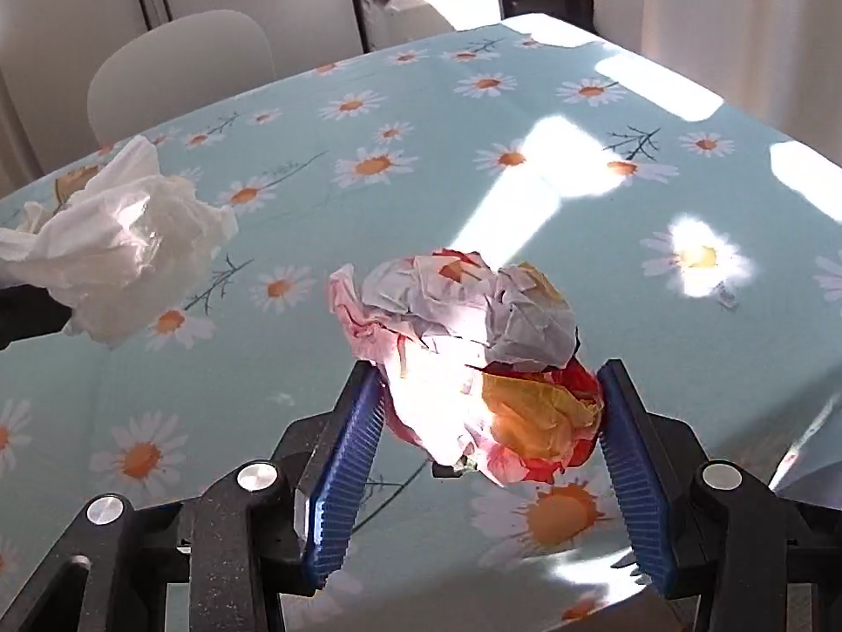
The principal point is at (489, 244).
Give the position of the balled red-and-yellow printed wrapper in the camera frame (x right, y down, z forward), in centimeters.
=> -0.1, 2.0, 10.2
